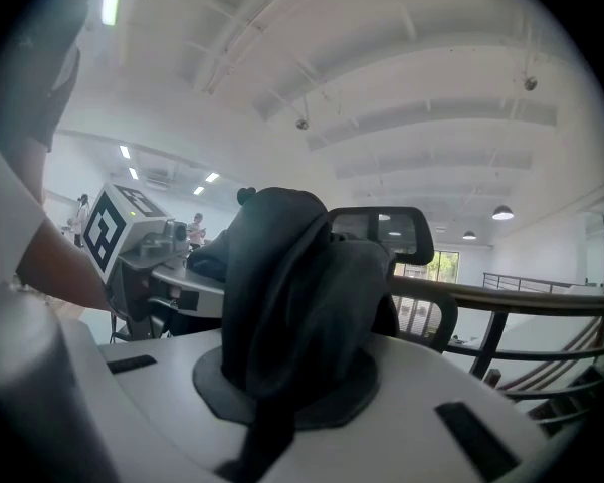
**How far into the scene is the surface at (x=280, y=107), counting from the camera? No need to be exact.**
The scene depth at the surface at (x=280, y=107) is 2.3 meters.

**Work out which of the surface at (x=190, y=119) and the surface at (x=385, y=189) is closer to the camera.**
Looking at the surface at (x=190, y=119) and the surface at (x=385, y=189), what sits nearer the lens is the surface at (x=190, y=119).

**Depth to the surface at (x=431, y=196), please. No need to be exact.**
The surface at (x=431, y=196) appears at a camera distance of 3.7 meters.

